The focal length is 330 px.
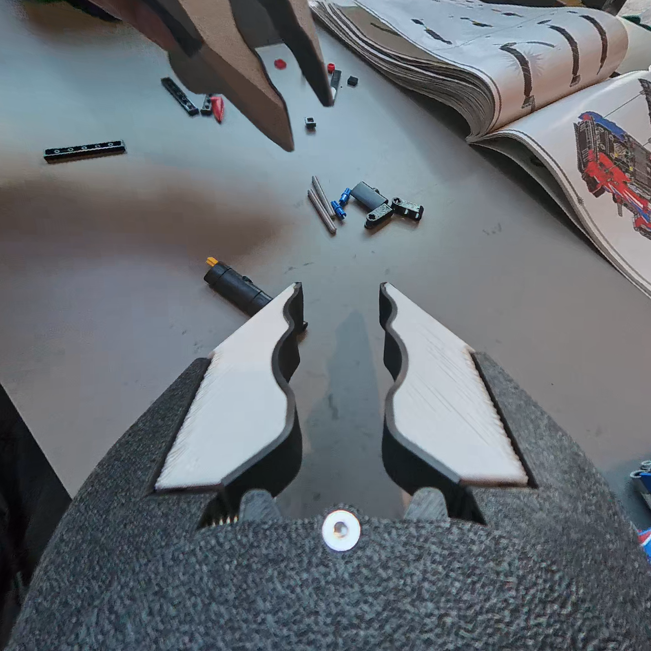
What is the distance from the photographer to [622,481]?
15.8 centimetres

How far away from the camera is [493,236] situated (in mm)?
225

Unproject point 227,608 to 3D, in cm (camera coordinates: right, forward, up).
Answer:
(-1.3, 4.5, -3.7)

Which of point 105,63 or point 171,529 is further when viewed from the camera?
point 105,63

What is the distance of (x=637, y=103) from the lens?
260mm

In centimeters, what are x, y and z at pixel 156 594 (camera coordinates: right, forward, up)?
(-2.3, 4.7, -3.6)

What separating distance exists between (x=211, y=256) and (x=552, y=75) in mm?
306

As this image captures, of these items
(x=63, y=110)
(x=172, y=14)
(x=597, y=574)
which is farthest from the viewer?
(x=63, y=110)

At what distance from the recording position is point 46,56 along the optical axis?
277 millimetres

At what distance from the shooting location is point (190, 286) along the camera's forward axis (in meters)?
0.19

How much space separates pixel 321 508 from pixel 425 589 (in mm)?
112

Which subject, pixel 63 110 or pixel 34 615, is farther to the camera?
pixel 63 110

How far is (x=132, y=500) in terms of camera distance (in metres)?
0.06

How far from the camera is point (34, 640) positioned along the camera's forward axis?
47 millimetres

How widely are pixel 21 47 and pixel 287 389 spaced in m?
0.39

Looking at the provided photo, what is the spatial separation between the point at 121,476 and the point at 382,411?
124mm

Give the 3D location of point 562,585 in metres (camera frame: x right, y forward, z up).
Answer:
(0.033, 0.045, -0.036)

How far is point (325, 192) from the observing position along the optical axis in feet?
0.77

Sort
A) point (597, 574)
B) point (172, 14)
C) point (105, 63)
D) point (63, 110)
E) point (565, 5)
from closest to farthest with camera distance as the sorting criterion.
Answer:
point (597, 574), point (172, 14), point (63, 110), point (105, 63), point (565, 5)

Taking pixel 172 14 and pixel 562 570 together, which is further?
pixel 172 14

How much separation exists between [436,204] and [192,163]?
177mm

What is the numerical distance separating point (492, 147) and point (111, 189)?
279 mm

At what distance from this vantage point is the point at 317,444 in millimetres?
159
